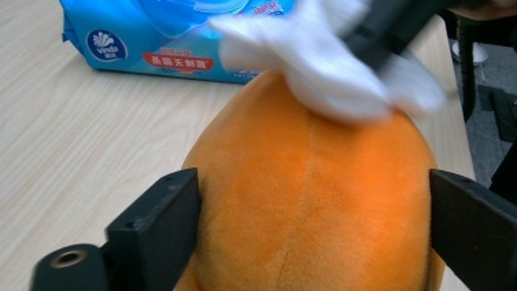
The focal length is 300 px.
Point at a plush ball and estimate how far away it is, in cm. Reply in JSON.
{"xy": [314, 257], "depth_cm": 7.1}
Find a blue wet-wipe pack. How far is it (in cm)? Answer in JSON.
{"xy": [148, 37], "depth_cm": 24.1}
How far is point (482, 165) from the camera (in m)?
1.06
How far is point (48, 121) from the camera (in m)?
0.24
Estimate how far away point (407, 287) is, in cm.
7.4
